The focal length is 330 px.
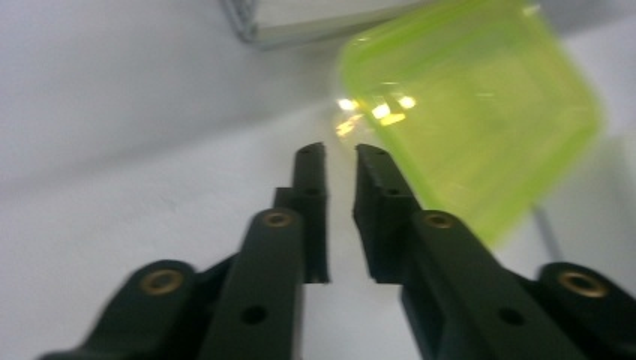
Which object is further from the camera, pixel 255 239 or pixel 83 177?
pixel 83 177

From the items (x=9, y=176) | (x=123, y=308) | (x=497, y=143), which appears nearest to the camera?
(x=123, y=308)

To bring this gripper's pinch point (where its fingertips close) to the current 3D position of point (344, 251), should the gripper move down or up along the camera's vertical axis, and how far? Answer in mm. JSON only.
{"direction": "down", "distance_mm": 34}

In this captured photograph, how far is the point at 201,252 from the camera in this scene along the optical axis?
0.144m

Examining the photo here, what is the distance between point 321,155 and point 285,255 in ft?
0.166

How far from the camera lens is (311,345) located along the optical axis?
0.149 m

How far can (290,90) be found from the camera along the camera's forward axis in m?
0.181

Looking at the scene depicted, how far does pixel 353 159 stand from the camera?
183 mm

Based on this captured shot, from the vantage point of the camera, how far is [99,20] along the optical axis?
15.5cm

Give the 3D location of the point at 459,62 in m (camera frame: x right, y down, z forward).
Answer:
(0.099, -0.083, 0.227)

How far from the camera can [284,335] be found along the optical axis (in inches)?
1.91

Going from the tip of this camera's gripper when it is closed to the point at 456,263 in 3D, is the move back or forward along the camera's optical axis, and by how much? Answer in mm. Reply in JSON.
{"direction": "back", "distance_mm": 49}

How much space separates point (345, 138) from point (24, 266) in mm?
152

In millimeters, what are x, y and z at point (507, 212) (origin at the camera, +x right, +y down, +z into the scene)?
(121, 20, 207)

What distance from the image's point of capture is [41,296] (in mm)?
121

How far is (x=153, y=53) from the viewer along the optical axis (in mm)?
160

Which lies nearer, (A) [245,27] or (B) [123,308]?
(B) [123,308]

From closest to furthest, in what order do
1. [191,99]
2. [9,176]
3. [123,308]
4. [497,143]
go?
[123,308], [9,176], [191,99], [497,143]

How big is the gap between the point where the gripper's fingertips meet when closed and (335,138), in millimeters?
75

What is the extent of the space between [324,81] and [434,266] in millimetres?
148

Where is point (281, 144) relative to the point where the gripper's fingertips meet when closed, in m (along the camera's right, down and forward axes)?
(-0.029, -0.021, 0.059)

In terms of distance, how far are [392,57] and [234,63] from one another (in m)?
0.099

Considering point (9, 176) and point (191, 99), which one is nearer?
point (9, 176)

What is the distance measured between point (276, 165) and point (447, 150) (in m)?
0.109

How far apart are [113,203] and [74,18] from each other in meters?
0.091

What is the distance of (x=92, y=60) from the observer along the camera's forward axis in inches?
5.88

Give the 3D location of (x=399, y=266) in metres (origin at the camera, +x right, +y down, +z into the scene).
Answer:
(0.021, 0.022, 0.085)
